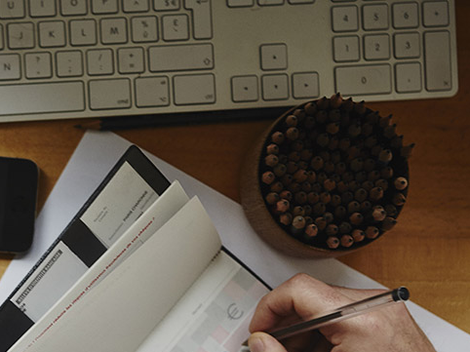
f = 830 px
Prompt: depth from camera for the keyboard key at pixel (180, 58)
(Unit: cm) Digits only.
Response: 51.8

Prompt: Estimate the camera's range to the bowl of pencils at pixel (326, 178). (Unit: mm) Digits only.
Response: 493

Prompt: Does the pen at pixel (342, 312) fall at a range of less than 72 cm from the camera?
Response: Yes

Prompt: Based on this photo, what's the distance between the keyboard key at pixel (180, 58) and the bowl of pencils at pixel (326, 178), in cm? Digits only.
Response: 12.0

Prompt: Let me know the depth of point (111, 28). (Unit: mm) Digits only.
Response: 515

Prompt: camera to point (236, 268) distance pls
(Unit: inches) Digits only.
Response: 21.3

